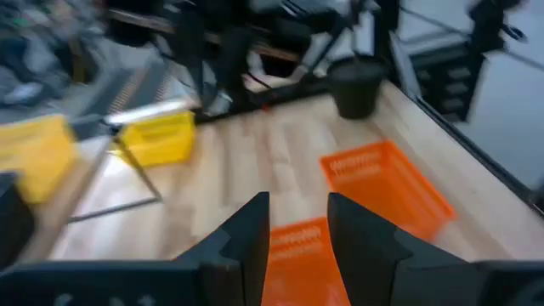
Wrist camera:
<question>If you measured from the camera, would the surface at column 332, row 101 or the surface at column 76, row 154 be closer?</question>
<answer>The surface at column 76, row 154.</answer>
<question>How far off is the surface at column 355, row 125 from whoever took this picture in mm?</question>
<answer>Estimated at 598 mm.</answer>
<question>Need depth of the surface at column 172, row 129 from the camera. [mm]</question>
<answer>It's roughly 669 mm from the lens.</answer>
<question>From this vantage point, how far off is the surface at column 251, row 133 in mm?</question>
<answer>It's 649 mm away.</answer>
